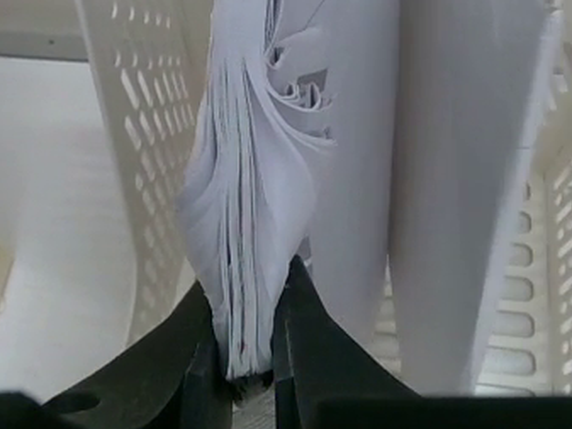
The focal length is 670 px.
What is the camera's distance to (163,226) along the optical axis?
14.96 inches

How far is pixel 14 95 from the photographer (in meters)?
0.503

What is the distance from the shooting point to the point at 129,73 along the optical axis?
0.921ft

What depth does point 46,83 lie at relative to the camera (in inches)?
19.94

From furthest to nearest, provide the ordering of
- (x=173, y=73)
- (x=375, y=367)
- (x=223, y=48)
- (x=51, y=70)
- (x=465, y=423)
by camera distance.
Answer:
(x=51, y=70) → (x=173, y=73) → (x=223, y=48) → (x=375, y=367) → (x=465, y=423)

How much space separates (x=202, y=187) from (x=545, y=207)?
1.277ft

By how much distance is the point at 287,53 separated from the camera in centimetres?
11.7

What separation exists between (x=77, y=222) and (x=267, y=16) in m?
0.378

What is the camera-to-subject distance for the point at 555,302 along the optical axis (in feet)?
1.368

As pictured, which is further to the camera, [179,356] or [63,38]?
[63,38]

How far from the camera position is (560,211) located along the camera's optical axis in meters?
0.430

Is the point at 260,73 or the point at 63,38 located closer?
the point at 260,73

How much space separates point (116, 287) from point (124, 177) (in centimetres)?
16.0

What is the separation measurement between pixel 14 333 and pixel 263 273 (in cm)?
36.7

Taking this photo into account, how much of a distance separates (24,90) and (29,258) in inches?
5.44

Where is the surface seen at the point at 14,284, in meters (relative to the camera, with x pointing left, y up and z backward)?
(0.179, -0.046, -0.441)

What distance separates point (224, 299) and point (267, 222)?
0.046 feet

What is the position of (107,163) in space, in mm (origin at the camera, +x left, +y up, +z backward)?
(127, 37, -477)

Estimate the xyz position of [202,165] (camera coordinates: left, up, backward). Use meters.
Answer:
(0.013, 0.008, -0.107)

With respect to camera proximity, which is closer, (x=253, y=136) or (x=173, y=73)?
(x=253, y=136)

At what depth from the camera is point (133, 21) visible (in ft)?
0.908

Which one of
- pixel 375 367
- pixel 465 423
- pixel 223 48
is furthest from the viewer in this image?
pixel 223 48

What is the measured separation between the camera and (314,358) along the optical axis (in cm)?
8.8
